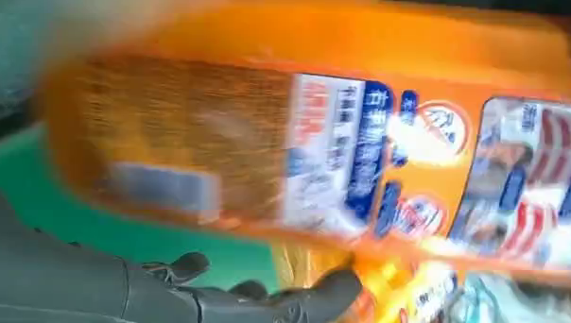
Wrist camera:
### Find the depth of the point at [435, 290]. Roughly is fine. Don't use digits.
Fifty-eight centimetres

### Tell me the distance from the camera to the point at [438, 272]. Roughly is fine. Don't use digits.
Fifty-six centimetres

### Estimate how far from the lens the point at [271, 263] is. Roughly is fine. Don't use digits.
Thirty-nine centimetres

